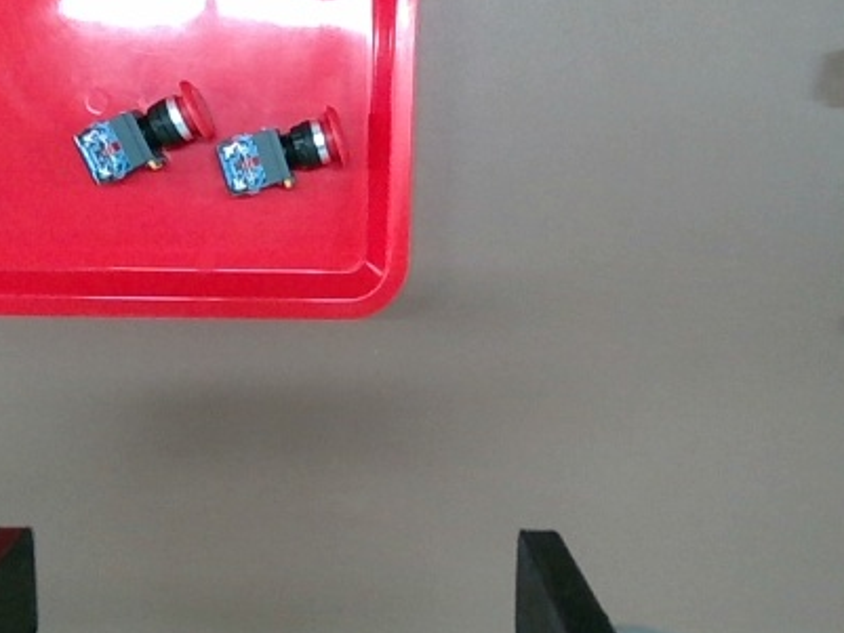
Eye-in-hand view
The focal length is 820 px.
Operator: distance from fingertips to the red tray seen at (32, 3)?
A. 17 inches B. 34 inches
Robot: A.
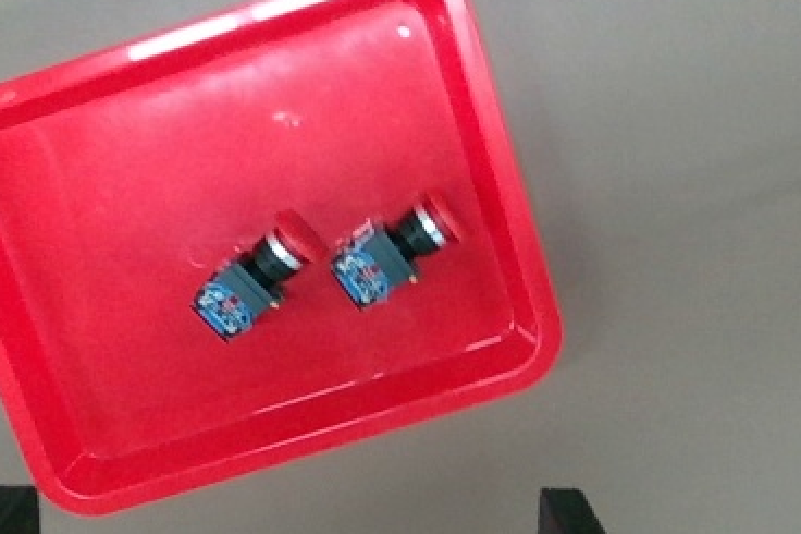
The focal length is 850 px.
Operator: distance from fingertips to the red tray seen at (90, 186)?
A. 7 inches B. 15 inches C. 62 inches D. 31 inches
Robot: B.
